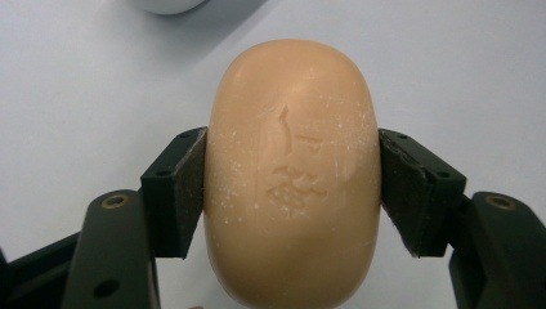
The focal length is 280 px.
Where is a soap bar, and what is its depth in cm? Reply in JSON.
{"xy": [292, 169], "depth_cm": 8.2}
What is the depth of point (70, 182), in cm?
17.2
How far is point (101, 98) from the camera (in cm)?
18.9
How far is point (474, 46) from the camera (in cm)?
19.9
